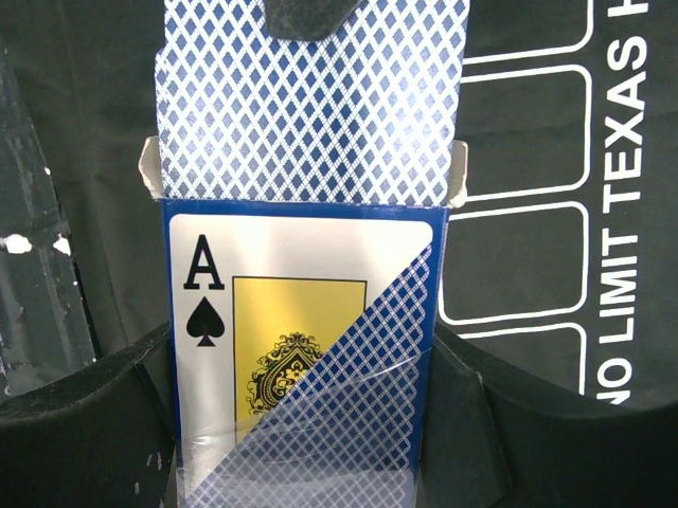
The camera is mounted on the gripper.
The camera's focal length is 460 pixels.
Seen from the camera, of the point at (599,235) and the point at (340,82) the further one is the point at (599,235).
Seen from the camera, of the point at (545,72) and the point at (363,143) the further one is the point at (545,72).
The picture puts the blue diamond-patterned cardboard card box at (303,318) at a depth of 0.11 metres.
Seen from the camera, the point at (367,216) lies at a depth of 0.10 metres.
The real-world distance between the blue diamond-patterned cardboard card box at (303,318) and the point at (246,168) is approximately 0.04 metres.
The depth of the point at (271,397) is 0.11 metres.
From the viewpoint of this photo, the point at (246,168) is 0.10 metres away.
